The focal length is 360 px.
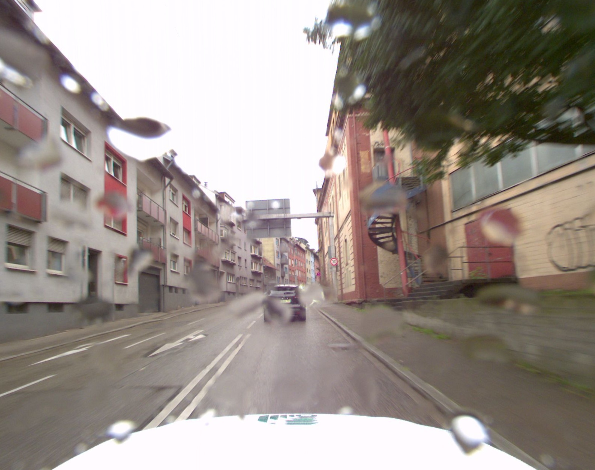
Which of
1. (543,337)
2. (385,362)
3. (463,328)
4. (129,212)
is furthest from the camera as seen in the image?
(129,212)

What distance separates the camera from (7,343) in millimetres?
10952

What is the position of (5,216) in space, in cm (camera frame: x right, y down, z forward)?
(-942, -58, 1145)

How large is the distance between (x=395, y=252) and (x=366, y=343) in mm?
10246

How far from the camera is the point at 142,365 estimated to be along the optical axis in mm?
6956

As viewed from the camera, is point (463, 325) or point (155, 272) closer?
point (463, 325)

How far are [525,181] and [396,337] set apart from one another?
26.4 feet

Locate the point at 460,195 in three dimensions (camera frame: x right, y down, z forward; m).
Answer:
(7.25, -1.68, 16.87)

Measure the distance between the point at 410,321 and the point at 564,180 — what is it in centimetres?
646

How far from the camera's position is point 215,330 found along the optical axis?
508 inches

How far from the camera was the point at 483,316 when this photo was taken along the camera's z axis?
22.6 feet

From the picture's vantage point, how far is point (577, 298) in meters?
4.74

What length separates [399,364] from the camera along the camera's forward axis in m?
6.34

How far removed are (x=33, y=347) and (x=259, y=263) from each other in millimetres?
53948

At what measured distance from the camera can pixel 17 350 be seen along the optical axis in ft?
33.0

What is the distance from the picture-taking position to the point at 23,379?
21.2ft

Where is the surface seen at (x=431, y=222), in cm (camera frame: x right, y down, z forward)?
(673, -58, 1888)

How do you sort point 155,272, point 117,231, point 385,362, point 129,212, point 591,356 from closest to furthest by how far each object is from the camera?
point 591,356 → point 385,362 → point 117,231 → point 129,212 → point 155,272

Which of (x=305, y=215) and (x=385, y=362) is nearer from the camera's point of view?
(x=385, y=362)

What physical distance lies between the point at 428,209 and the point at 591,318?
15.3 metres

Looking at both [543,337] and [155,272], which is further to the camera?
[155,272]

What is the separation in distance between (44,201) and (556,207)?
687 inches

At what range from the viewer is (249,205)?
28.7 m
